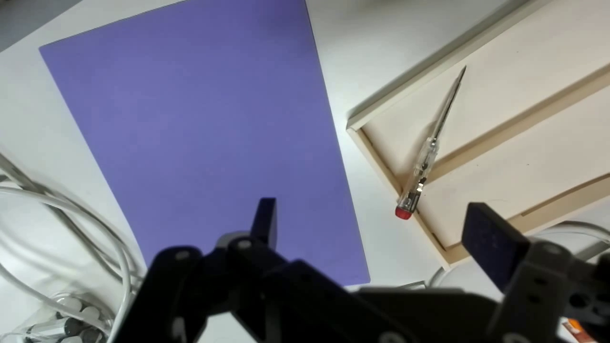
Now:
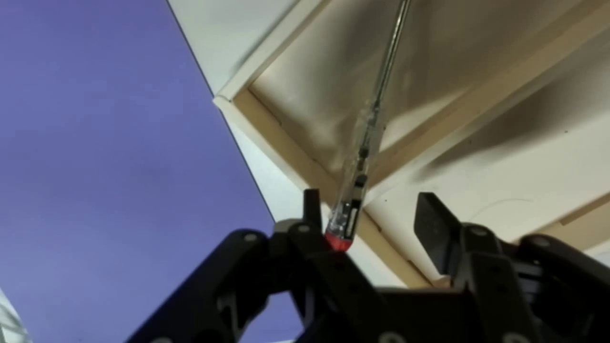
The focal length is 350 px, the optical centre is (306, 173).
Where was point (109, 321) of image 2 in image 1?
hidden
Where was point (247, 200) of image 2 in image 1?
[338, 189]
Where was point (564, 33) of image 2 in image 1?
[530, 115]
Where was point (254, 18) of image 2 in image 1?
[369, 87]
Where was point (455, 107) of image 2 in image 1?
[471, 146]
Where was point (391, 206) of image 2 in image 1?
[427, 199]
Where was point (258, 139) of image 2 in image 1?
[366, 153]
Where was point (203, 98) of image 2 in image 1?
[327, 126]
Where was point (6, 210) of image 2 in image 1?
[168, 183]
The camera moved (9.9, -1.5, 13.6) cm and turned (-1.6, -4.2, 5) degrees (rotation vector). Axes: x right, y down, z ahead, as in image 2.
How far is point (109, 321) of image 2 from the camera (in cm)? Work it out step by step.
Match in image 1: hidden, so can't triangulate
Estimated depth ≈ 29.8 cm
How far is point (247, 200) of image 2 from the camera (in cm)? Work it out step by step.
Match in image 1: (338, 189)
Lens distortion: small
Without the rotation = (338, 189) rotated by (1.6, 4.2, -5) degrees = (365, 175)
Parallax in x = 365 - 247 = 118 px
Pixels from centre = 365 - 306 = 59 px
Depth = (focal length * move right - pixels from centre * move ahead) / parallax = (350 * 9.9 - 59 * 13.6) / 118 = (3465 - 802.4) / 118 = 2662.6 / 118 = 22.6 cm
